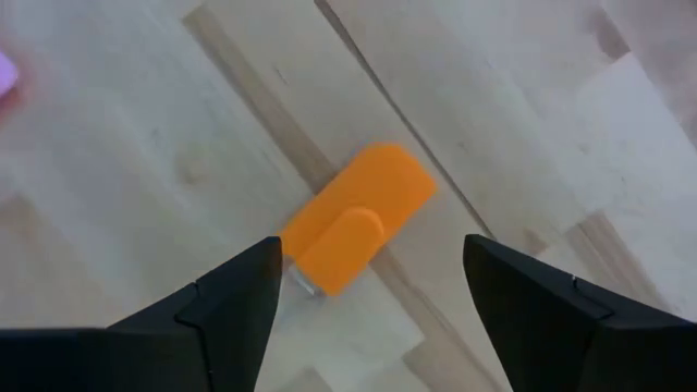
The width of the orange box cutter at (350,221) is 3 cm.
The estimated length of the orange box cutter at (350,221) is 6 cm.
